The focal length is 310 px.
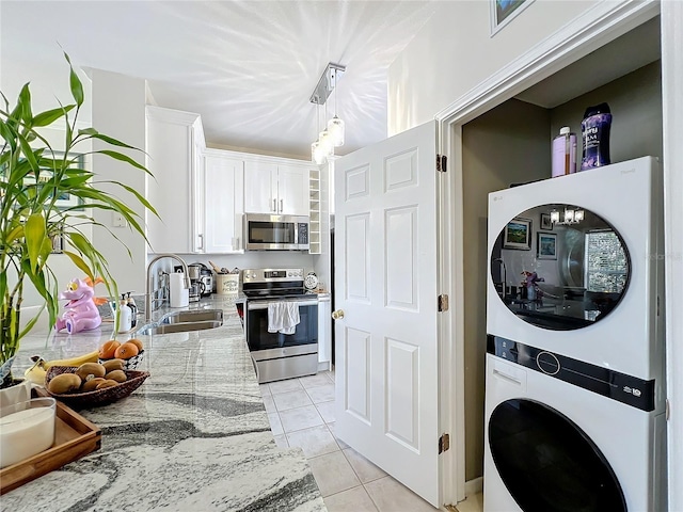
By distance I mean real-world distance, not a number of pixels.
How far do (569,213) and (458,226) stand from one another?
1.65 feet

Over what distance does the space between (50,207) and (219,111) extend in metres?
2.22

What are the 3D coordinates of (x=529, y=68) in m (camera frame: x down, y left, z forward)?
(-0.68, -0.68, 1.11)

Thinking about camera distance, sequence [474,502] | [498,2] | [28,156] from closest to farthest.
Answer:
[28,156], [498,2], [474,502]

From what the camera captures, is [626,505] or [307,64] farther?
[307,64]

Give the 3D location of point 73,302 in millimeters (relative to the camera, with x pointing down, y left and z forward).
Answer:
(263, 1522, 1741)

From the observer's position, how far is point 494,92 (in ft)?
4.16

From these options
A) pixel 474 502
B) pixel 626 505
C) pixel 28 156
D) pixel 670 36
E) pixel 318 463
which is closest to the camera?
pixel 28 156

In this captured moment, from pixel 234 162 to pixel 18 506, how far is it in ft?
10.1

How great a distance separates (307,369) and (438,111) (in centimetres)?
268

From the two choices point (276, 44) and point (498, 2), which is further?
point (276, 44)

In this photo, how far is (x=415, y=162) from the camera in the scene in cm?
162

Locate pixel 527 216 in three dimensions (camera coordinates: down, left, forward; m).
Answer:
(-0.17, -0.78, 1.29)

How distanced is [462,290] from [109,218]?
7.68ft

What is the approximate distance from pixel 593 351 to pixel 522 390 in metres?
0.35

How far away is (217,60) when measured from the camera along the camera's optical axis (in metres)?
1.89

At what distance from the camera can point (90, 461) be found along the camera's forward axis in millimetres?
623

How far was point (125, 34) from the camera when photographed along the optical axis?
1682 millimetres

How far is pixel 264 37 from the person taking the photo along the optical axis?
169 cm

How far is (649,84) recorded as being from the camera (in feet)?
4.62

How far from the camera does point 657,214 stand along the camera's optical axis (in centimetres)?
92

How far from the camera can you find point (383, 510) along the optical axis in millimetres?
1537

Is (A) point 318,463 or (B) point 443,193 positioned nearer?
(B) point 443,193
